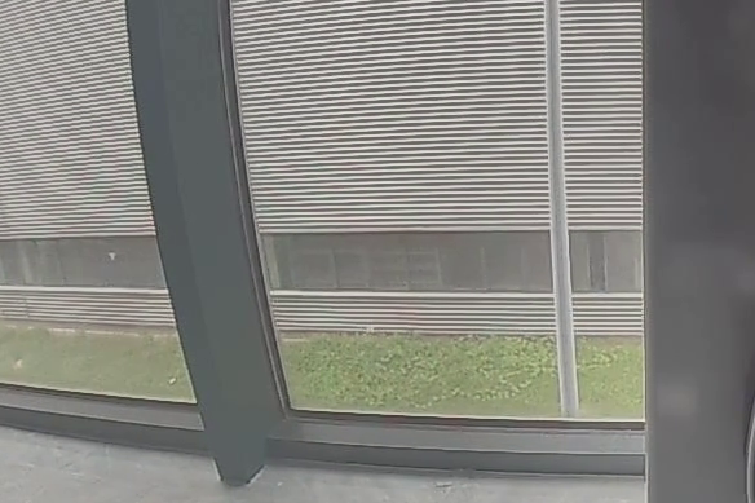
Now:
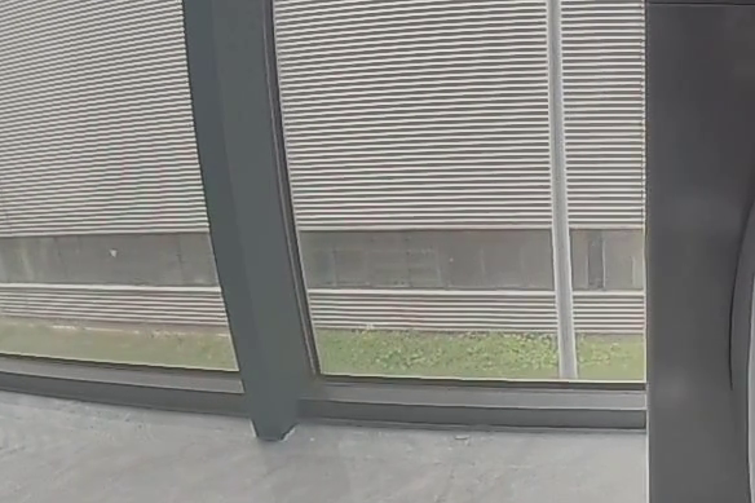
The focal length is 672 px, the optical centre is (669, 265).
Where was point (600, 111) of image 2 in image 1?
[599, 116]
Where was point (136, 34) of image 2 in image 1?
[89, 39]
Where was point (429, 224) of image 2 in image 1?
[406, 248]
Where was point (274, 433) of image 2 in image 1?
[239, 478]
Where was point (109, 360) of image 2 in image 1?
[73, 388]
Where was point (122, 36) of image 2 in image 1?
[75, 42]
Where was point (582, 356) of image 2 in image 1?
[577, 394]
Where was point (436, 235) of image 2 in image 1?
[413, 261]
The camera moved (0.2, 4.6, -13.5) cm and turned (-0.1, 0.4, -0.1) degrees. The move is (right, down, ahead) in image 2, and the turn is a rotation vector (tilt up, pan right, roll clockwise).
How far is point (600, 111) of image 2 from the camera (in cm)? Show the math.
Same point in image 1: (599, 116)
Lens distortion: small
Corrected for the turn = (599, 116) rotated by (0.1, -0.4, 0.1) degrees = (594, 115)
Shift in x = 594 - 600 = -6 px, too small to triangulate
Depth by eye ≈ 112.5 cm
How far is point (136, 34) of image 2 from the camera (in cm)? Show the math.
Same point in image 1: (89, 39)
Lens distortion: too large to triangulate
Depth by eye ≈ 106.3 cm
